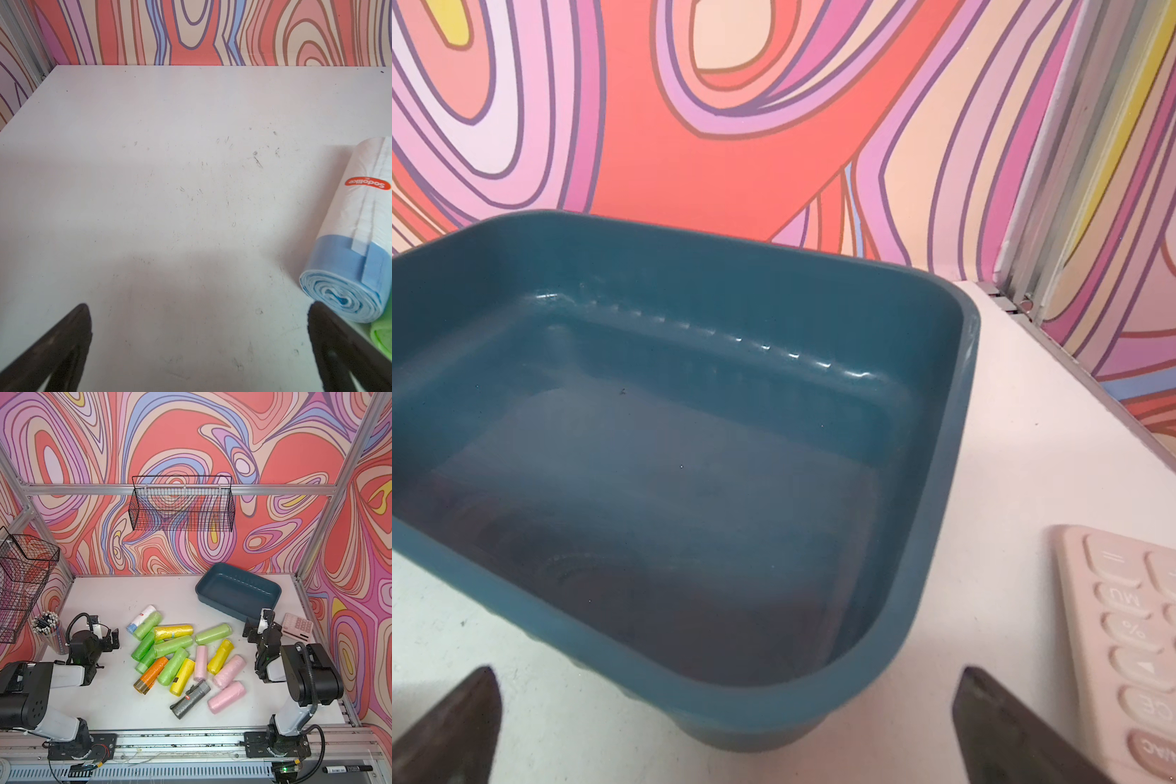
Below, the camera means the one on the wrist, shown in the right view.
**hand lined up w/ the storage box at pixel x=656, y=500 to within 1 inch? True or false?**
false

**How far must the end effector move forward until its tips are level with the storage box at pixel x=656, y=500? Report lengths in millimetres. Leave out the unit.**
140

